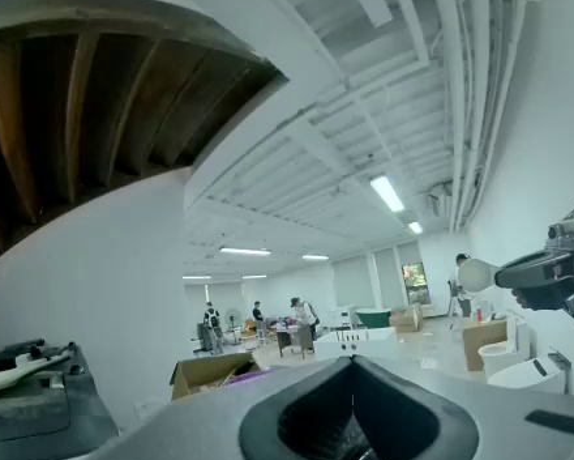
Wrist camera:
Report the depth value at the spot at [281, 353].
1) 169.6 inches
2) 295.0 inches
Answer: 1) 169.6 inches
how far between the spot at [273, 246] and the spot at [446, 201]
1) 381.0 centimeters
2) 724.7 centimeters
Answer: 1) 381.0 centimeters
